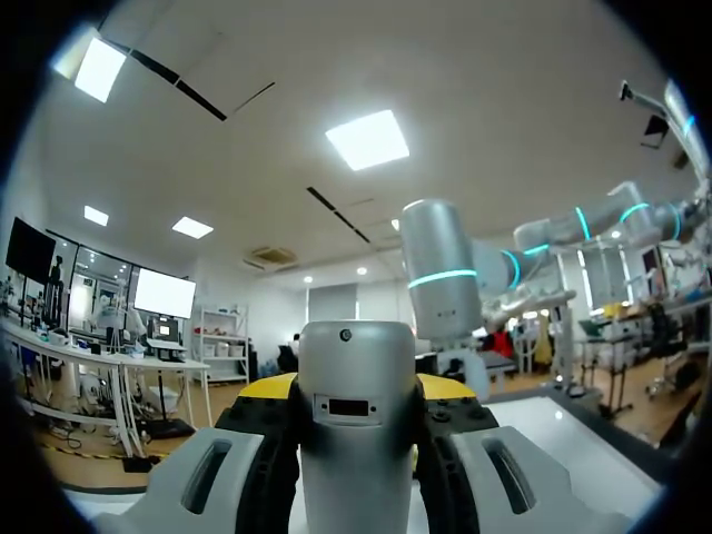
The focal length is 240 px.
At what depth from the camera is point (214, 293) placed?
4.246 meters

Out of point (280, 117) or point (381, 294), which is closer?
point (280, 117)

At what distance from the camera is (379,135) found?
1751 mm

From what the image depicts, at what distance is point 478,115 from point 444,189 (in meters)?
1.154

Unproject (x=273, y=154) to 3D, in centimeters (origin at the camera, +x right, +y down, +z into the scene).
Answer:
(-86.0, -117.9, 195.8)

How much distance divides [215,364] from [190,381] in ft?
2.208

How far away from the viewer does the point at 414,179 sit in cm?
244.8

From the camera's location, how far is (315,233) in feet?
11.774

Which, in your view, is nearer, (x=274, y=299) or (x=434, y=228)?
(x=434, y=228)

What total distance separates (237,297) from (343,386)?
17.725 feet

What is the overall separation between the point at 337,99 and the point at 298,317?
17.564 feet

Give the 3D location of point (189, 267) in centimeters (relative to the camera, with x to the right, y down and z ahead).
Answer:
(-372.4, -17.2, 412.3)

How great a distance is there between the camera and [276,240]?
3.750 metres

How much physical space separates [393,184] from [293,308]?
4401 millimetres

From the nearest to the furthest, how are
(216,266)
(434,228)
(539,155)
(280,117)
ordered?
(434,228), (280,117), (539,155), (216,266)

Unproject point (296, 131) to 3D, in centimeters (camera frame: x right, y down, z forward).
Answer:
(-57.3, -126.2, 173.8)

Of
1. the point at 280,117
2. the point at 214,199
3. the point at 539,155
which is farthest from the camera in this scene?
the point at 214,199

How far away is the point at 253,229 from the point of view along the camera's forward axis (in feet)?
10.942

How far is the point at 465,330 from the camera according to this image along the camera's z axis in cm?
26.7

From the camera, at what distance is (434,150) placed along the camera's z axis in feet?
6.578

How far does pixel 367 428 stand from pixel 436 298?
8.92 inches

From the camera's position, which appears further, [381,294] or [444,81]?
[381,294]

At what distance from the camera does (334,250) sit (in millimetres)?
4297
